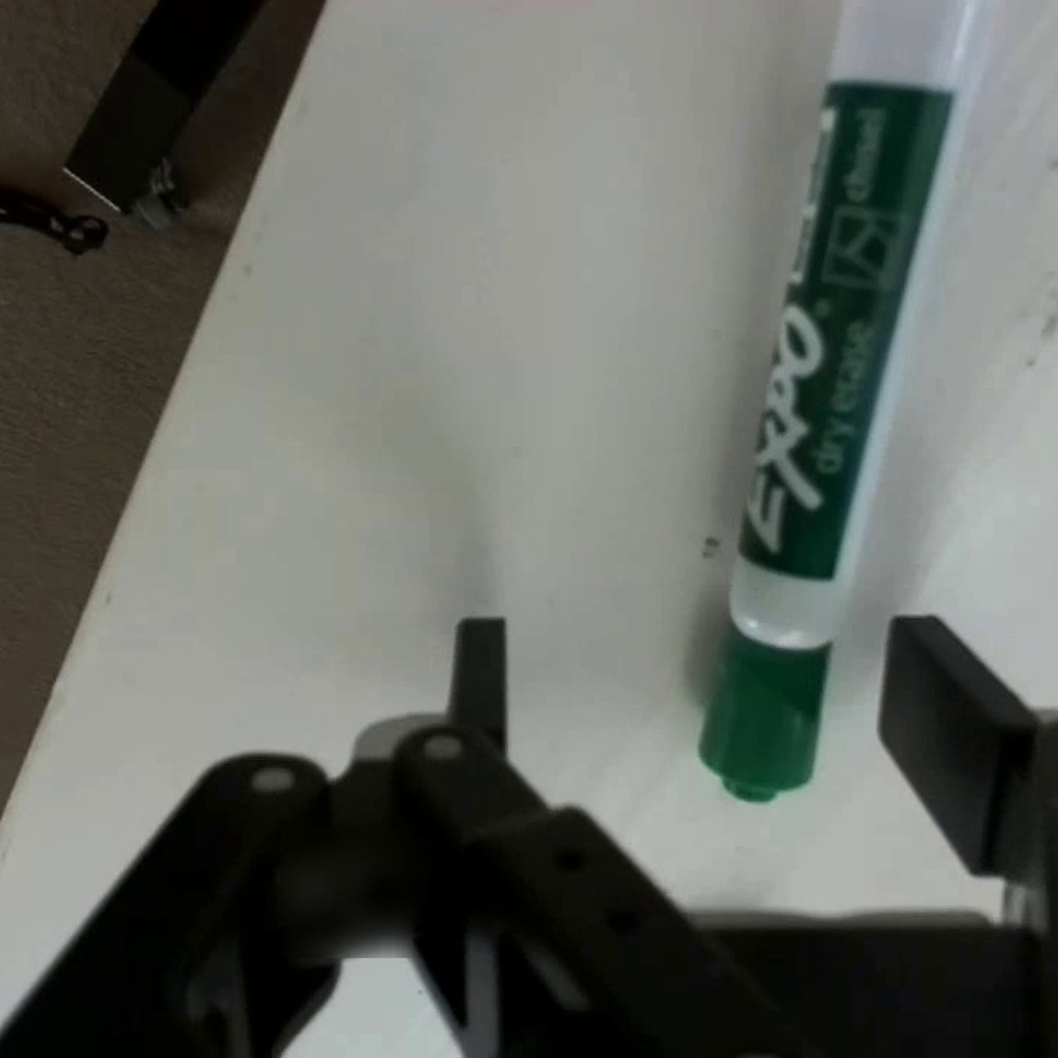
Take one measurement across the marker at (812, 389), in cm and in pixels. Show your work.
Real span ~ 1.6 cm
Edges: (768, 380), (887, 406)
Span in the image = sqrt((887 - 768)**2 + (406 - 380)**2) = 122 px
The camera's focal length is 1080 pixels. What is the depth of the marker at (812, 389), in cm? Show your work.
Depth = focal length * real span / span in the image = 1080 * 1.6 / 122 = 14.2 cm
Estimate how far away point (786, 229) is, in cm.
15.2
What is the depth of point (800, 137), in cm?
14.7
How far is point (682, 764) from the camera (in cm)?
18.5
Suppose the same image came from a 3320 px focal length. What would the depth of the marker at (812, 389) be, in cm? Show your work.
Depth = focal length * real span / span in the image = 3320 * 1.6 / 122 = 43.5 cm
